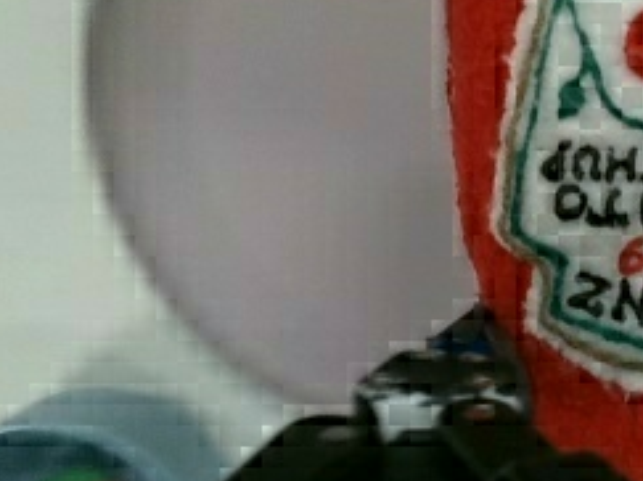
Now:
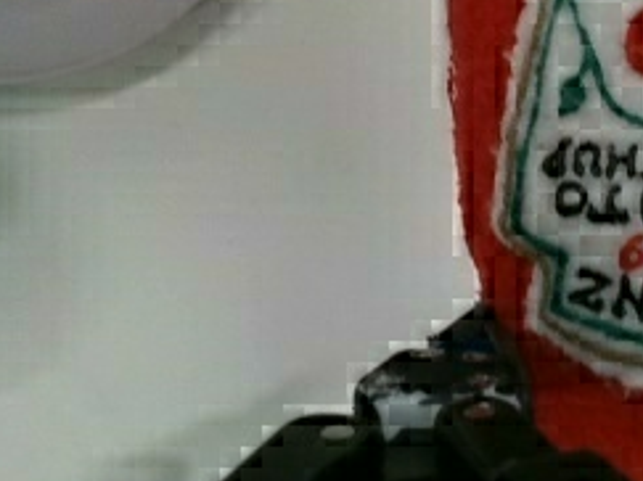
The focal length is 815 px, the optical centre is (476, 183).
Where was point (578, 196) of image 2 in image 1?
moved
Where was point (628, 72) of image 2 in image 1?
moved
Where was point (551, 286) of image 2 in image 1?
moved
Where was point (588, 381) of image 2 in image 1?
moved
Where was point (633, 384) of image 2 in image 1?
moved
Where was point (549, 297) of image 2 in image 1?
moved
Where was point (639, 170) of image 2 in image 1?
moved
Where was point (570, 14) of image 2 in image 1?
moved
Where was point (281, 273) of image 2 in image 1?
out of view
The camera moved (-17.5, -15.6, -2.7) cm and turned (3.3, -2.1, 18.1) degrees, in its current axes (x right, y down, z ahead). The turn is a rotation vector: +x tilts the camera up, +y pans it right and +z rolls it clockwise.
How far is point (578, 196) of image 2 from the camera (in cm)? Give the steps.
Match in image 1: it moved, so can't triangulate
Depth ≈ 13.9 cm
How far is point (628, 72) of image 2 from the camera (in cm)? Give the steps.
Match in image 1: it moved, so can't triangulate
Depth ≈ 13.6 cm
